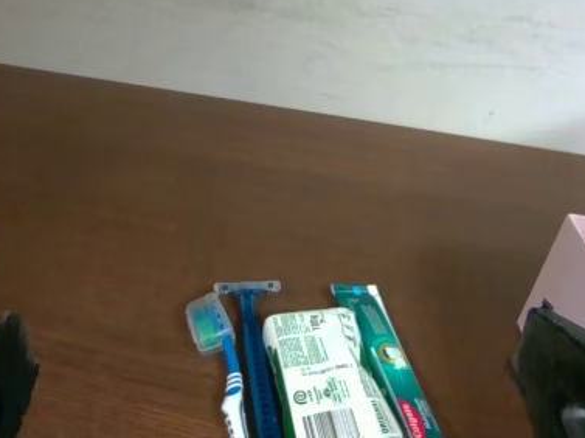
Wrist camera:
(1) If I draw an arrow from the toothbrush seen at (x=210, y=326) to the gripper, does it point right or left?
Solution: right
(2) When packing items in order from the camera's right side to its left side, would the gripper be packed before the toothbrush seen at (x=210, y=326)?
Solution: yes
